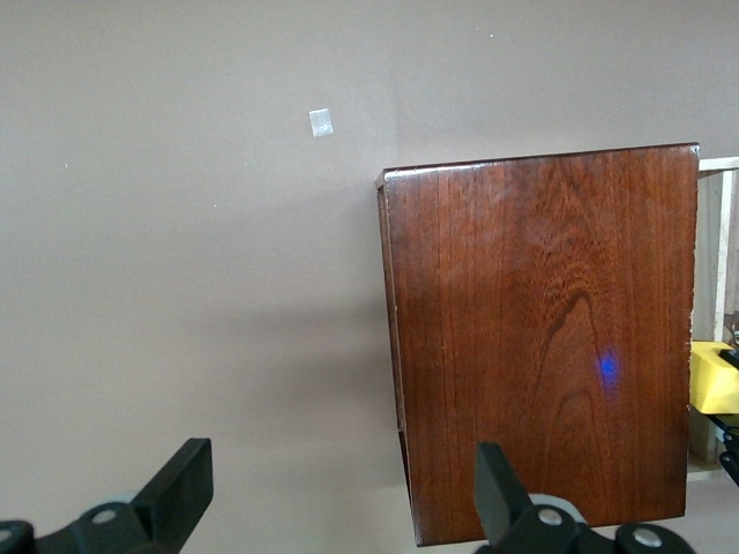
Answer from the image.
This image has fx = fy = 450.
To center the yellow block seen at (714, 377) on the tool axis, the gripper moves 30.8 centimeters right and 4.1 centimeters down.
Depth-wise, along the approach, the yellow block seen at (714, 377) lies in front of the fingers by 22.1 centimeters.
